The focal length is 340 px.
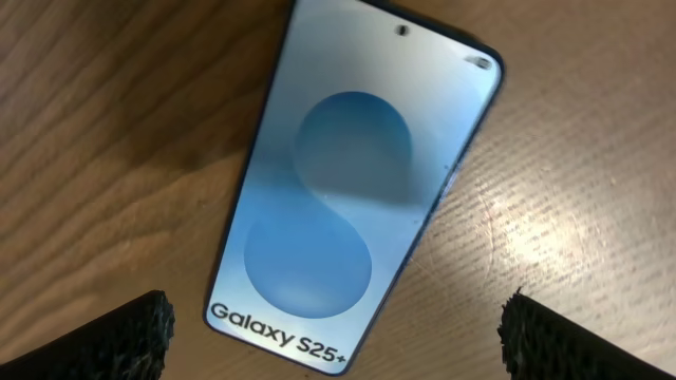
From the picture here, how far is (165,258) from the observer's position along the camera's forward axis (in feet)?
0.540

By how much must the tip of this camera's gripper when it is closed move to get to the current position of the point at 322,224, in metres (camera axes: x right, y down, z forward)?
(-0.006, -0.020, 0.045)

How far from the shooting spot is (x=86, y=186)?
0.510 ft

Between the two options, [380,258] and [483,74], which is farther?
[380,258]

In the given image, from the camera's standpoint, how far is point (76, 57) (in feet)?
0.446

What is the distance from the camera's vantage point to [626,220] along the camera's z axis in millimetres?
136

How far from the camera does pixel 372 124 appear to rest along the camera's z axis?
0.124 metres

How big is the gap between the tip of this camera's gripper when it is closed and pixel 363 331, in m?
0.070

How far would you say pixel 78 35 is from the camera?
0.133 metres

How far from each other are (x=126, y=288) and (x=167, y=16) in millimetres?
132

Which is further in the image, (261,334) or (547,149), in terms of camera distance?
(261,334)

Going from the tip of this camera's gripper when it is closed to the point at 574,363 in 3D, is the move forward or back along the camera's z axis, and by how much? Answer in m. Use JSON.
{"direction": "back", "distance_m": 0.028}

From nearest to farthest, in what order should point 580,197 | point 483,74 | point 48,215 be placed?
point 483,74, point 580,197, point 48,215

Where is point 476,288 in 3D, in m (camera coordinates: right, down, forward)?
(0.061, 0.044, 0.153)

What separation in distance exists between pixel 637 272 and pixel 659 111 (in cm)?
6.8

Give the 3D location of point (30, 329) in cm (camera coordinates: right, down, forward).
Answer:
(-17.4, 7.8, 19.0)

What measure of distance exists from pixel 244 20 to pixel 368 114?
0.187 feet

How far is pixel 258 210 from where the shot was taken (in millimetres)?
142

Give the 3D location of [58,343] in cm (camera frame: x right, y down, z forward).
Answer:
(-5.3, 2.9, 6.4)

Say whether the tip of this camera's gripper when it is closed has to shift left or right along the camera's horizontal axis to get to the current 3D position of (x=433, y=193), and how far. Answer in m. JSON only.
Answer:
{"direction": "right", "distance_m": 0.036}

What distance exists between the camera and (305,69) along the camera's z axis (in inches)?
4.75

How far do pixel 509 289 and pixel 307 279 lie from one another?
0.090 metres

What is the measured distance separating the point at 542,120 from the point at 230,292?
149 millimetres

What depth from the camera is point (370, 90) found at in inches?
4.75

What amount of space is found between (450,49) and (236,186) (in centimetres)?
9.9

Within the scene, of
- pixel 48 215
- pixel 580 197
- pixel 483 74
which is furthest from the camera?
pixel 48 215

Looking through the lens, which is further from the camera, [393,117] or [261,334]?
[261,334]
